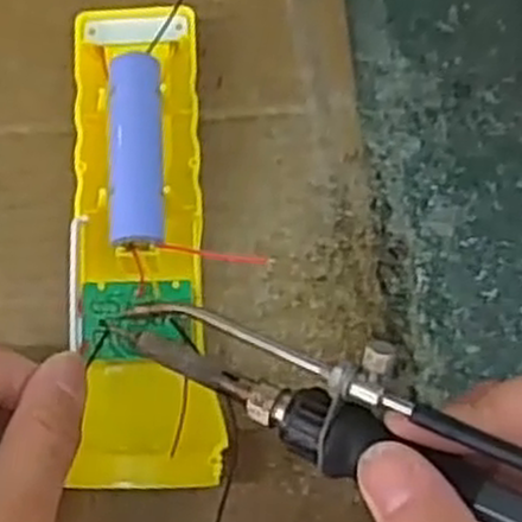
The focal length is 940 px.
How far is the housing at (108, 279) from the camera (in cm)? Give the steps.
Edges: (147, 8), (147, 489)
Actual size ≈ 15.7 cm
Apparent size = 489 - 8 = 481 px
Distance = focal length · actual size / apparent size = 940 · 15.7 / 481 = 30.7 cm
